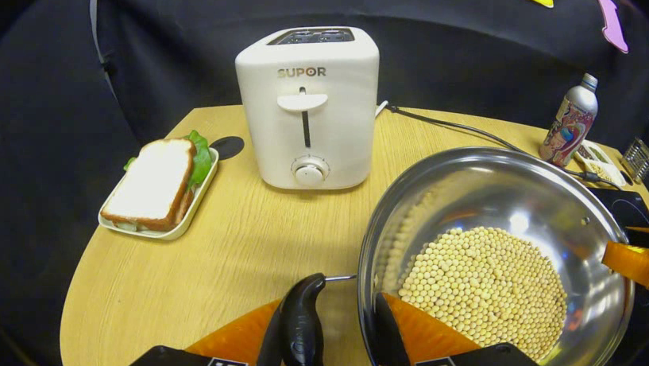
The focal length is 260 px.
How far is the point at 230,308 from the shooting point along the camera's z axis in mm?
162

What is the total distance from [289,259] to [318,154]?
10.3 centimetres

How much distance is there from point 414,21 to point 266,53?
0.374m

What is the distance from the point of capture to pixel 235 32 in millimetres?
382

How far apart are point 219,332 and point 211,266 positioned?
0.108 meters

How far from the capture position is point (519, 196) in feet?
0.655

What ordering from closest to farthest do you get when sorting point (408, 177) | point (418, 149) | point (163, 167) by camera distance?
point (408, 177)
point (163, 167)
point (418, 149)

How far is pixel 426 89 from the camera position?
0.462 metres

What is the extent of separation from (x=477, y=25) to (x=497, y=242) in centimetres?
47.2

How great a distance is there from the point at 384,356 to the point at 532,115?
69.3cm

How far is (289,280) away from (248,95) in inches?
6.58

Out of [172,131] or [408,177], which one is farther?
[172,131]

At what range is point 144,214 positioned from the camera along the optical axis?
7.46 inches

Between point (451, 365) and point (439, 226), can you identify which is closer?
point (451, 365)

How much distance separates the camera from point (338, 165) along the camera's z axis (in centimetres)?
22.8

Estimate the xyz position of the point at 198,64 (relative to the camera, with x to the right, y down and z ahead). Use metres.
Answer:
(-0.258, -0.274, 0.419)

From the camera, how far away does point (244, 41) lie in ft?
1.307

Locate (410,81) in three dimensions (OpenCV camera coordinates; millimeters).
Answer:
(169, -234, 455)

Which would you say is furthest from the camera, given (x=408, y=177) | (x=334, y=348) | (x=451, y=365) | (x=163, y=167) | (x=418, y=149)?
(x=418, y=149)

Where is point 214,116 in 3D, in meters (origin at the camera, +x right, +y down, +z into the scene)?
(-0.187, -0.129, 0.389)

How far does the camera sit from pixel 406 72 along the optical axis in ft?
1.450

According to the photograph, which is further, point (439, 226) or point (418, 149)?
point (418, 149)

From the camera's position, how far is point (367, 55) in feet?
0.540
